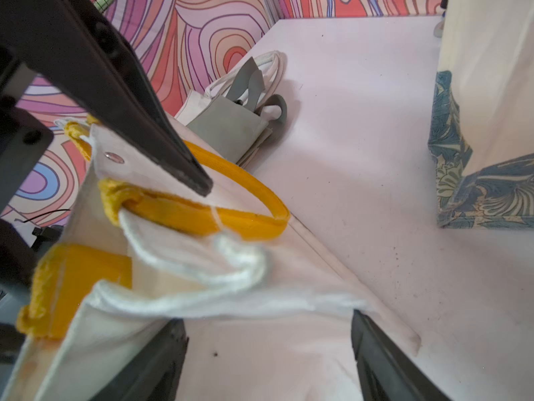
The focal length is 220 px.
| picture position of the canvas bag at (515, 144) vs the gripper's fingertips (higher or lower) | higher |
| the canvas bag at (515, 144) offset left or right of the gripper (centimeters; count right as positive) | 15.5 |
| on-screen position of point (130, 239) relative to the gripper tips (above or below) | above |
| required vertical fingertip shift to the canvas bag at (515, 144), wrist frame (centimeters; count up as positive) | 5.4 |
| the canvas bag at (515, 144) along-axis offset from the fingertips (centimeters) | 8.2 |
